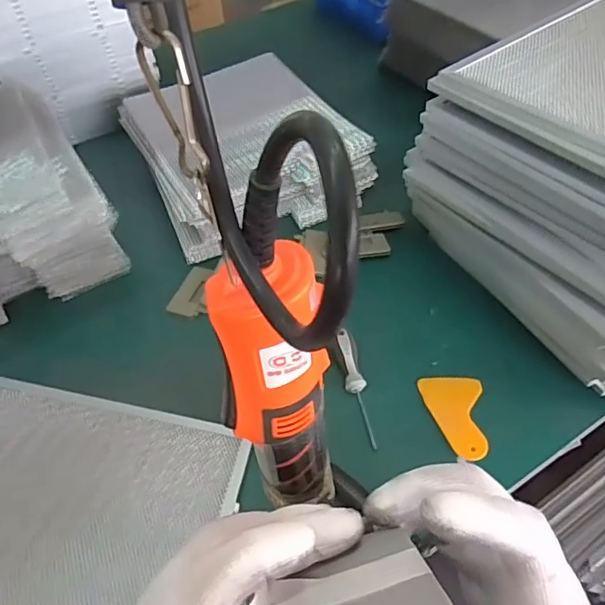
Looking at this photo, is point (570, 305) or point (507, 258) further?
point (507, 258)

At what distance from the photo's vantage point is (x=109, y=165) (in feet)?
3.294

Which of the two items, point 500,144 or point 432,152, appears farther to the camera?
point 432,152

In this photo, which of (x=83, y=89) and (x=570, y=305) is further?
(x=83, y=89)

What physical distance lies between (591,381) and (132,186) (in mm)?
815

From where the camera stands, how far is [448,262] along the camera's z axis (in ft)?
2.445

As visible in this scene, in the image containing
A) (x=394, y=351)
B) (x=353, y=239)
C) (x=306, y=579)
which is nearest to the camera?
(x=353, y=239)

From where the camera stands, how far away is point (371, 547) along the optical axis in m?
0.223

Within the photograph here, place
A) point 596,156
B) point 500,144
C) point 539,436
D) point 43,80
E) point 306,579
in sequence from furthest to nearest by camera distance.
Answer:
1. point 43,80
2. point 539,436
3. point 500,144
4. point 596,156
5. point 306,579

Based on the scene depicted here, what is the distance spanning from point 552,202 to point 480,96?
0.125 metres

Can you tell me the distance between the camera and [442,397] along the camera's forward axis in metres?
0.606

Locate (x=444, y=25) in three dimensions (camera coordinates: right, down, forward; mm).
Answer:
(245, -477, 920)

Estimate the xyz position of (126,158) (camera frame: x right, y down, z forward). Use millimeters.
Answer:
(-335, -273, 1015)

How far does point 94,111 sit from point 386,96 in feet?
1.860

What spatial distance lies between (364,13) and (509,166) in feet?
2.595

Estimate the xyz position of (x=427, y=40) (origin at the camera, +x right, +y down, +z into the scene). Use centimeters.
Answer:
(22.4, -47.0, 95.7)

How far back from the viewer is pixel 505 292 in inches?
25.04

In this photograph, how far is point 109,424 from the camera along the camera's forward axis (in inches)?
22.45

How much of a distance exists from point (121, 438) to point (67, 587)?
142 millimetres

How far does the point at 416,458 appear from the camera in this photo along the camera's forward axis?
1.843 ft

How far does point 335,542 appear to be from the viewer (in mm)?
214

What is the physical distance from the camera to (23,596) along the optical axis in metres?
0.457

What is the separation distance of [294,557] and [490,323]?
528mm
